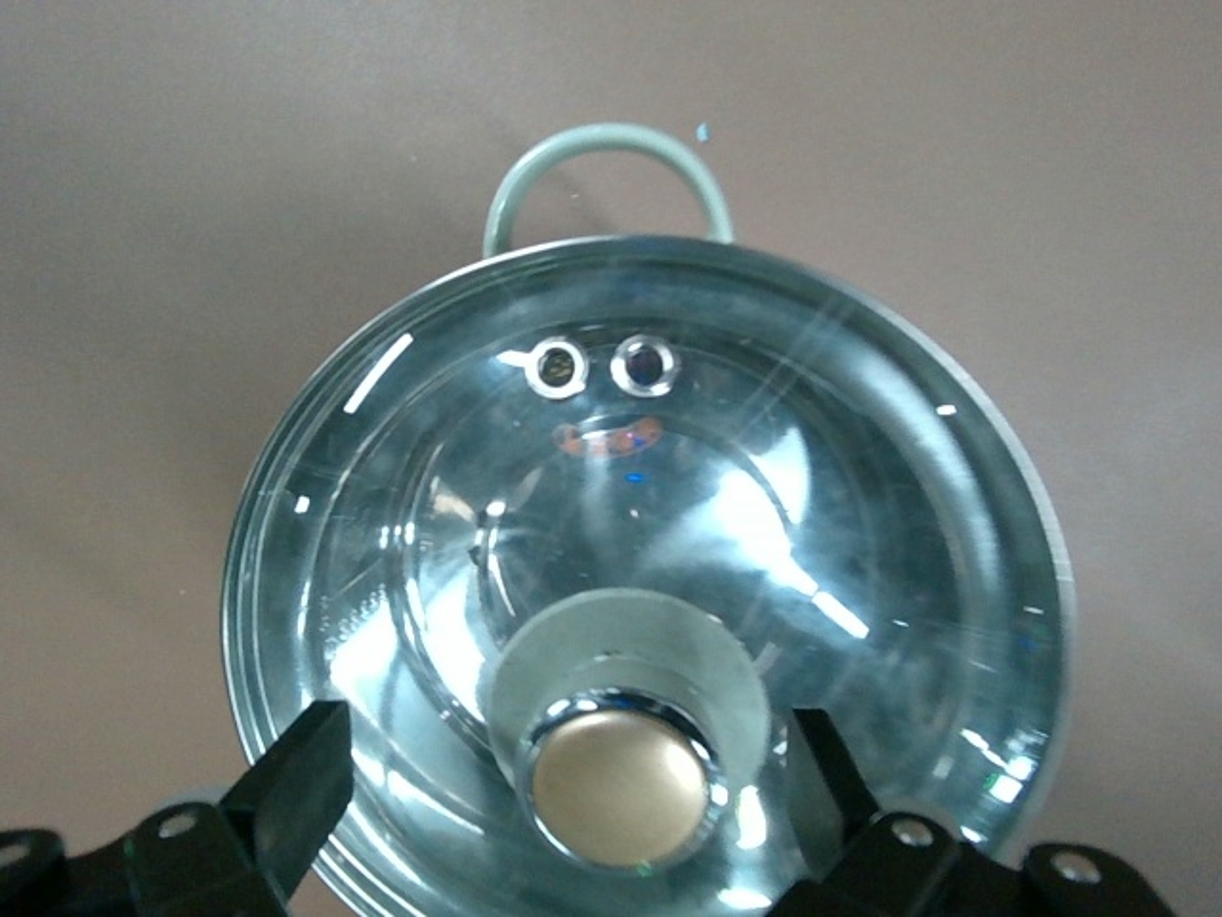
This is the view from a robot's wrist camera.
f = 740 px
### camera to the lid knob distance pls
15.1 cm

### What's the minimum gripper opening that fits around the lid knob?
3.6 cm

